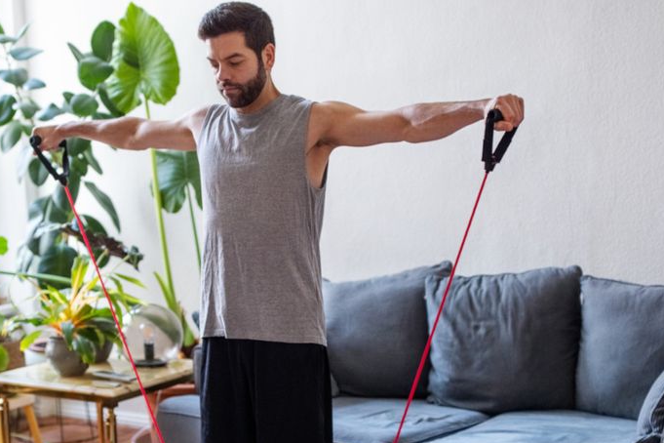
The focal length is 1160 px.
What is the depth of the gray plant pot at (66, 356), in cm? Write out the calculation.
Edges: (48, 338), (82, 375)
Actual size ≈ 17.6 cm
Size in the image = √((82 − 48)² + (375 − 338)²) = 50 px
Distance = focal length × actual size / size in the image = 1160 × 17.6 / 50 = 408.3 cm
